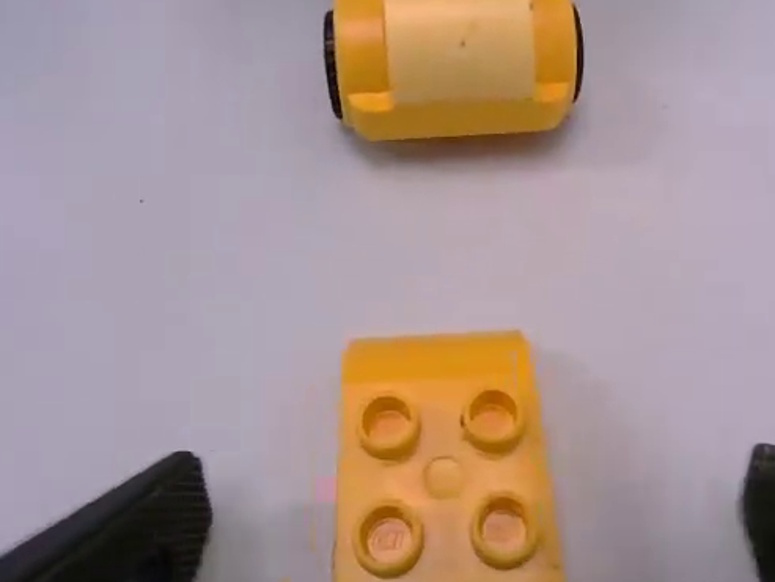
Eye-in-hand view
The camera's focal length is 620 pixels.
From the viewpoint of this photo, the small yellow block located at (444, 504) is 86 mm away.
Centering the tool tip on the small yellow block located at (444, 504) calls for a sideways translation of 4 mm to the left.
